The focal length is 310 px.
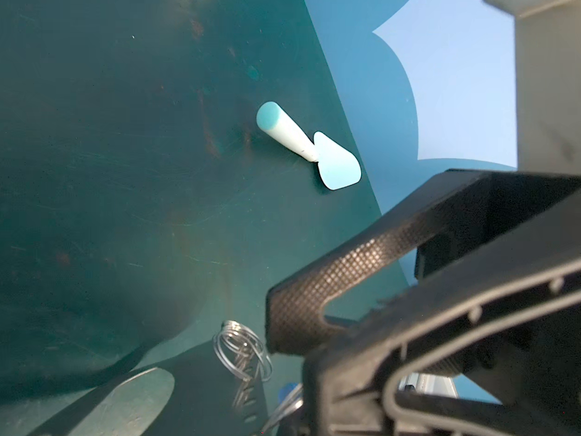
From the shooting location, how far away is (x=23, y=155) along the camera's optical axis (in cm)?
15.3

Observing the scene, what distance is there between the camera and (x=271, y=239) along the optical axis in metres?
0.278

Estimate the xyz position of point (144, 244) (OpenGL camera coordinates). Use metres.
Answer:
(-0.085, -0.016, -0.186)

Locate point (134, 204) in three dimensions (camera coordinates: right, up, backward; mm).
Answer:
(-92, 6, -187)

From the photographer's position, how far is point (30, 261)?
0.142 metres

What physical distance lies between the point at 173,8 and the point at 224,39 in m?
0.053

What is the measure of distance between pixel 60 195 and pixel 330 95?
0.405 meters

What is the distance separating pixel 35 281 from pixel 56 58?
114 mm

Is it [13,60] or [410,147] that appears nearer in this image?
[13,60]

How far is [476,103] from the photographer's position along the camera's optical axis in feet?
1.573

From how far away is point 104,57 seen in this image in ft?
0.661

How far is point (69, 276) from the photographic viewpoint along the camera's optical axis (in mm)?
152

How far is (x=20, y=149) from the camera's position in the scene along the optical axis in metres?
0.152

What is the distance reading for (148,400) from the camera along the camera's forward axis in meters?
0.161

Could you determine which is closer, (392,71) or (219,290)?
(219,290)

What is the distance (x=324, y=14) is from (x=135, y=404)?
0.576 meters

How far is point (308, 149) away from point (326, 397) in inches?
11.88

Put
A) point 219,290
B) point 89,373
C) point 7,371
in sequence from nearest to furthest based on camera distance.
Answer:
1. point 7,371
2. point 89,373
3. point 219,290

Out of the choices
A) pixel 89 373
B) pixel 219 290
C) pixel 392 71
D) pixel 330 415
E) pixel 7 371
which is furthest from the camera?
pixel 392 71

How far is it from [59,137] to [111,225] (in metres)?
0.048

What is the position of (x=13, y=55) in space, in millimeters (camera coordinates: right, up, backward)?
(-135, 74, -163)

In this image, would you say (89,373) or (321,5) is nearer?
(89,373)

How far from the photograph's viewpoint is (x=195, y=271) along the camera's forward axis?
0.680 feet
